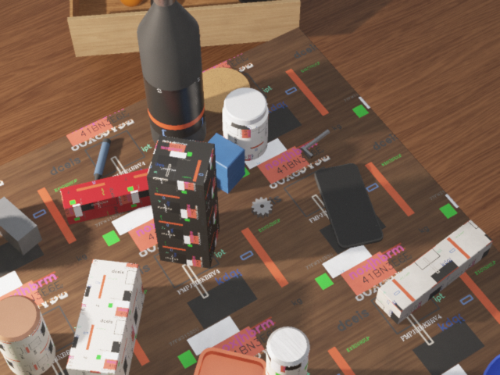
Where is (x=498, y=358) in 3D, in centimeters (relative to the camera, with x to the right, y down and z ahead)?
(33.0, 22.8, 124.9)

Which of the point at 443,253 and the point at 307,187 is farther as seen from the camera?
the point at 307,187

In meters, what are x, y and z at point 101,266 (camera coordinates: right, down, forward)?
(-0.199, 0.107, 1.263)

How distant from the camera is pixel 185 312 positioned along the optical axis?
1.329 m

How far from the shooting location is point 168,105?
138.5 centimetres

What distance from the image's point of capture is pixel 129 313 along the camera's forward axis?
48.71 inches

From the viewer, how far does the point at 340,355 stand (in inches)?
50.89

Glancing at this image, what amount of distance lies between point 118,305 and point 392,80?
1.725 metres

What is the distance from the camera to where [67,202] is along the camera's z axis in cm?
138.0

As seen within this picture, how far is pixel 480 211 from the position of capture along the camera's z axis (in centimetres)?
252.3

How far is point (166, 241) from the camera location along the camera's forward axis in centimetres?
132.5

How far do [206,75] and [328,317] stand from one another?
0.482 metres

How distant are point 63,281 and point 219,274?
226mm

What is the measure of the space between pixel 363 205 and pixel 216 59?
4.899 feet

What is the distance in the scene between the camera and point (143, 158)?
58.29 inches

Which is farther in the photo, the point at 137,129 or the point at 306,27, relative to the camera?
the point at 306,27
